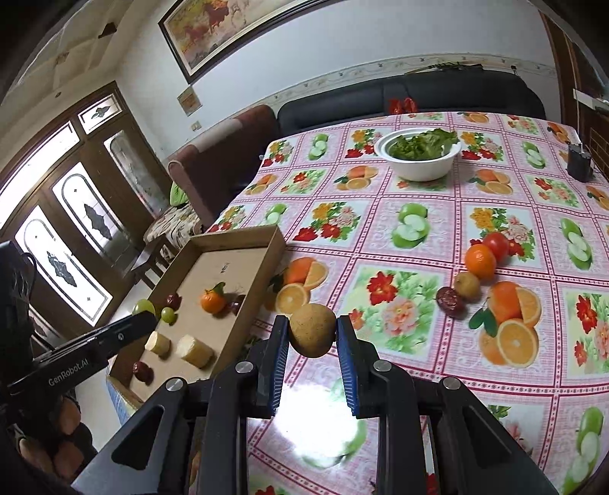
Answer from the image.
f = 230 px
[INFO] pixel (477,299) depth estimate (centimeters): 18.2
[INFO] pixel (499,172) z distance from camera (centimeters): 28.2
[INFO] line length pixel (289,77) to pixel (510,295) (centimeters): 196.2
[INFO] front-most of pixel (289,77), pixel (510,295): pixel (510,295)
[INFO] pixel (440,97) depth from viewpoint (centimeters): 92.6
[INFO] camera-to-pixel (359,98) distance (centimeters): 118.0
